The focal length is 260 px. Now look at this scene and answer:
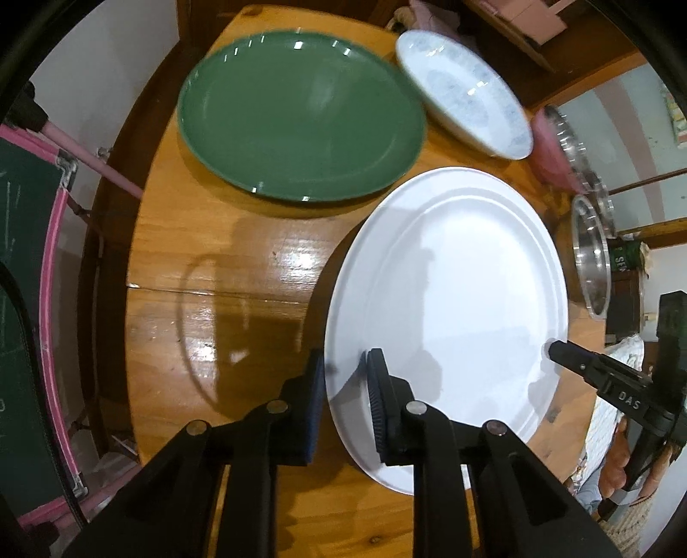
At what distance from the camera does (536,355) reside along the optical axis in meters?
0.185

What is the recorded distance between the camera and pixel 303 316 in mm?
148

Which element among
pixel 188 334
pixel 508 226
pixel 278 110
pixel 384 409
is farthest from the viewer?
pixel 508 226

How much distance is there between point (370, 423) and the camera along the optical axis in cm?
12.5

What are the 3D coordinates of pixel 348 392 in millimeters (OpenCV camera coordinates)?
(3, 50, 122)

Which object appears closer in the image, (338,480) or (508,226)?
(338,480)

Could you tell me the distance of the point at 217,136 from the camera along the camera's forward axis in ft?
0.438

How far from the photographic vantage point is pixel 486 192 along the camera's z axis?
6.23 inches

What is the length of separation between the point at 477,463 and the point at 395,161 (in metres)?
0.177

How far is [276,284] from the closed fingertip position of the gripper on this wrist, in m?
0.055

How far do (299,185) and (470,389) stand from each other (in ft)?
0.588

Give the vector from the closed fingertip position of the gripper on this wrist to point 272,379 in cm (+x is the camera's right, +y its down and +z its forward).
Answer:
(-3.9, 1.5, 0.8)

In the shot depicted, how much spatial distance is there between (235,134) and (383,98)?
12.1 cm

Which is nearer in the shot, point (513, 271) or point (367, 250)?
point (367, 250)

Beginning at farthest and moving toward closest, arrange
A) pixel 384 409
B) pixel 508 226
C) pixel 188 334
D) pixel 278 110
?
pixel 508 226, pixel 278 110, pixel 188 334, pixel 384 409

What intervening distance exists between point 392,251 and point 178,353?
0.132m

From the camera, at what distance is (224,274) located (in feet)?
0.456

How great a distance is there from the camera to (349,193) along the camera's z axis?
147 millimetres

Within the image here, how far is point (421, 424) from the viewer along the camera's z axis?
70mm

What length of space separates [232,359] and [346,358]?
6.3 cm

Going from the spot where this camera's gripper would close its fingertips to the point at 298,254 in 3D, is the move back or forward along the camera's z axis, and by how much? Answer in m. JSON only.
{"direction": "forward", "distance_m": 0.021}

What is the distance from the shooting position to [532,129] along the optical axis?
205 millimetres

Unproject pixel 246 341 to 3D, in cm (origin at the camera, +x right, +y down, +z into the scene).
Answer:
(-5.3, 2.8, 13.7)

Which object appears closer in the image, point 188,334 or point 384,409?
point 384,409

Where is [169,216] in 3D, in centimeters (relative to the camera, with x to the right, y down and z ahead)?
(-10.5, -4.5, 13.1)

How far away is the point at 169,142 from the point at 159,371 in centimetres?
14.7

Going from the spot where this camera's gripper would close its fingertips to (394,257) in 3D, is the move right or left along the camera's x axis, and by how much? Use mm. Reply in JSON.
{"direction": "right", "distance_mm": 29}
